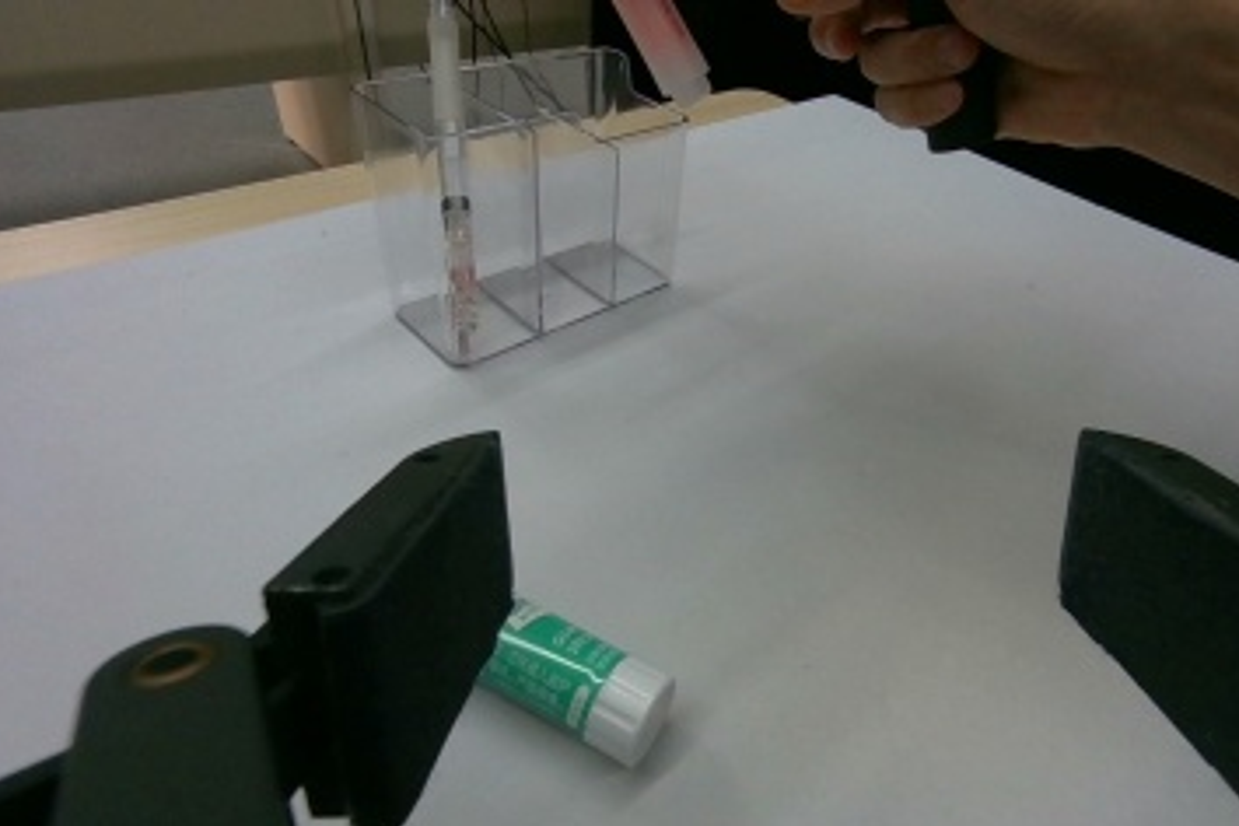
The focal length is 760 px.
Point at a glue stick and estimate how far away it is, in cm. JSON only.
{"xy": [572, 680], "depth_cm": 20.0}
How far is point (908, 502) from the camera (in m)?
0.296
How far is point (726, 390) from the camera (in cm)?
33.6
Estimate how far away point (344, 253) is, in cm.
38.3
